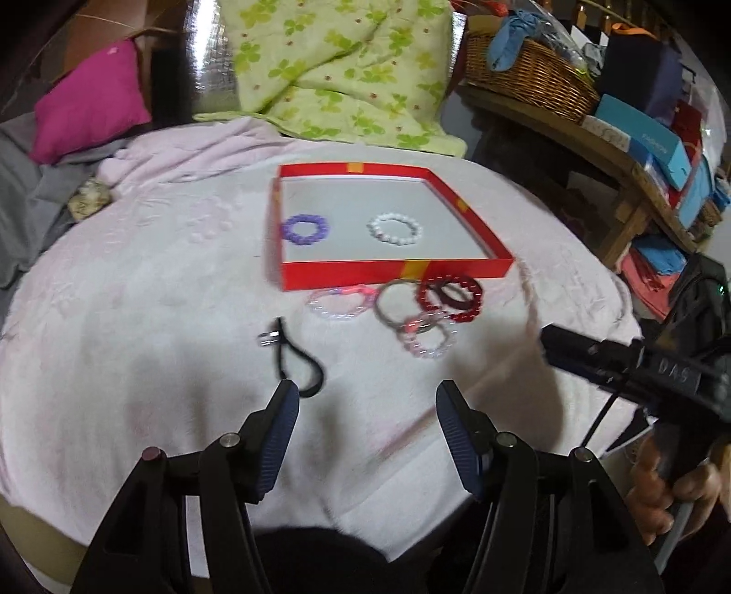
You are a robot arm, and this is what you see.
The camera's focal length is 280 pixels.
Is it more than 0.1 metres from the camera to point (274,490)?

Yes

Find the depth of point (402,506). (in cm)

15.7 centimetres

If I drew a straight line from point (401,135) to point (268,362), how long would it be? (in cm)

74.3 centimetres

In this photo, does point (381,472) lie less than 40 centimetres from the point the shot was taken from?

Yes

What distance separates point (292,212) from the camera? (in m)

0.339 metres

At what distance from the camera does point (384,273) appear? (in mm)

267 millimetres

